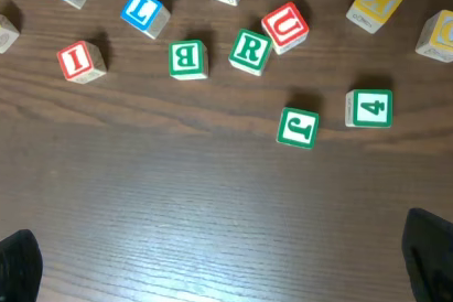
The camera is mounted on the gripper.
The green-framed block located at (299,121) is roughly 0.03 m across.
